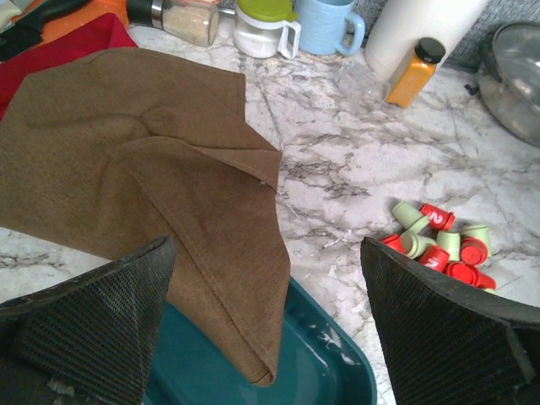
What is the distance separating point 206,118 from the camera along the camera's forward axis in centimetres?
41.9

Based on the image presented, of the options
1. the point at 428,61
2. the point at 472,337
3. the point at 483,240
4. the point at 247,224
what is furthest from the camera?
the point at 428,61

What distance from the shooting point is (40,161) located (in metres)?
0.328

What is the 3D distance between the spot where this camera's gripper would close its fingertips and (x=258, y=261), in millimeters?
180

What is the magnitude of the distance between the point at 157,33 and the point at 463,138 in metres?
0.539

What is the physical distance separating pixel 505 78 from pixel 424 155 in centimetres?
18.3

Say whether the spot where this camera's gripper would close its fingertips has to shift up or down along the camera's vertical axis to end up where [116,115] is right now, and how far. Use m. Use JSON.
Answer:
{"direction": "up", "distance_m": 0.116}

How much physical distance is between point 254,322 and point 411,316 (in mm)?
227

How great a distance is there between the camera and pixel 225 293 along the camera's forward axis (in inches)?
11.92

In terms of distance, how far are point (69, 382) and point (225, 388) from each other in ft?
0.959

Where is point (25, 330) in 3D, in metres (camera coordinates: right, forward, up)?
(-0.045, 0.060, -0.023)

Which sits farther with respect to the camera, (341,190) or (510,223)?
(510,223)

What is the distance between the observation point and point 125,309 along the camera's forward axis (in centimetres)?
10.1

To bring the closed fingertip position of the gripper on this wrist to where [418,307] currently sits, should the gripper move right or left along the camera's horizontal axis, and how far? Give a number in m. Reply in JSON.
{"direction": "right", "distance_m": 0.049}

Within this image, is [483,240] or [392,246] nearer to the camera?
[392,246]

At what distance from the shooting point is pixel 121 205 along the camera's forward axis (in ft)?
1.112

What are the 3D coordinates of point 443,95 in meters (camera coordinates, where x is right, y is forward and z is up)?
(0.318, 0.599, 0.198)

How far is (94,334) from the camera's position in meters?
0.084

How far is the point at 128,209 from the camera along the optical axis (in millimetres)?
342

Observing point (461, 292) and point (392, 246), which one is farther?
point (392, 246)

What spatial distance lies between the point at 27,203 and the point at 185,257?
179 millimetres

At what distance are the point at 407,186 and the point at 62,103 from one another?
462 millimetres

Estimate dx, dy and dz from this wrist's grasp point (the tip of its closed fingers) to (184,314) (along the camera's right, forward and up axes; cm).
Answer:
(-7.0, 14.4, -8.1)

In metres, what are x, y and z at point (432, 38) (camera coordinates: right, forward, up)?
(0.242, 0.487, 0.246)

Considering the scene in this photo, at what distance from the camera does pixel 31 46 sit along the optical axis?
464 millimetres

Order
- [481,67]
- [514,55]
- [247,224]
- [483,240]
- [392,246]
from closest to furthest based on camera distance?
1. [247,224]
2. [392,246]
3. [483,240]
4. [481,67]
5. [514,55]

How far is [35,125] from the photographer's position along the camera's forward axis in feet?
1.103
